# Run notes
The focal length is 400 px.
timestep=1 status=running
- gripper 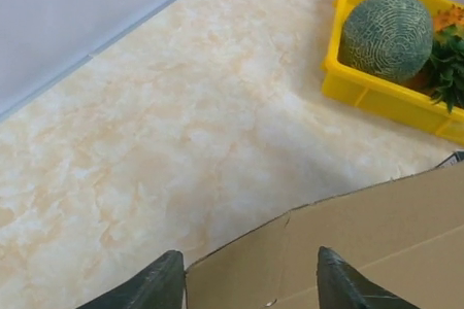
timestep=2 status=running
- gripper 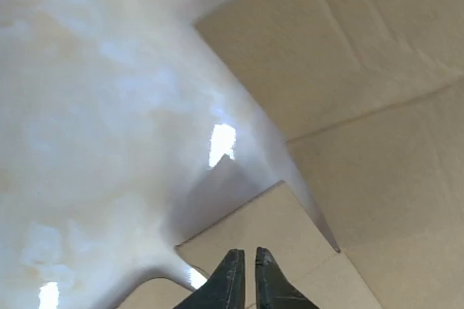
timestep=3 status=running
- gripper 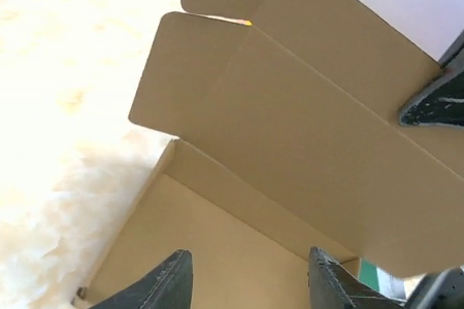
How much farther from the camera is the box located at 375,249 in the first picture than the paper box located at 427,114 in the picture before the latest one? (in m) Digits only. 0.069
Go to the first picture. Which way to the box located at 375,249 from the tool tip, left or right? right
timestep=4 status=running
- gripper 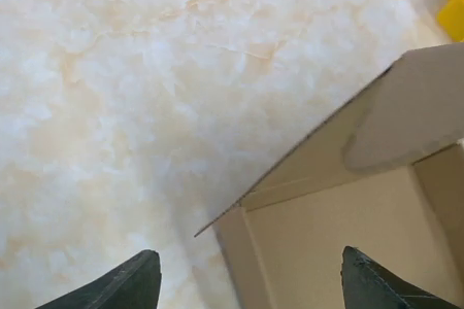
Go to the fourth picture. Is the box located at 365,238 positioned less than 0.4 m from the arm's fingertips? yes
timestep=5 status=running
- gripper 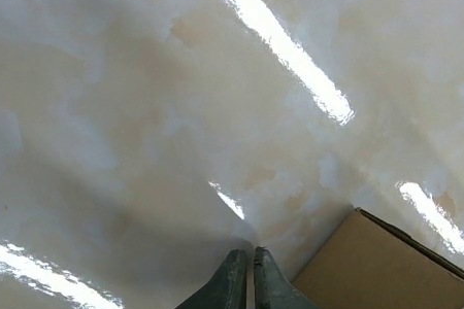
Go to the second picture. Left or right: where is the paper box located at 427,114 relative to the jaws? right
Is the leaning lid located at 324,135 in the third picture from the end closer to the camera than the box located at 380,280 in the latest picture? no
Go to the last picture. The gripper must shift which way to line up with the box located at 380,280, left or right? right
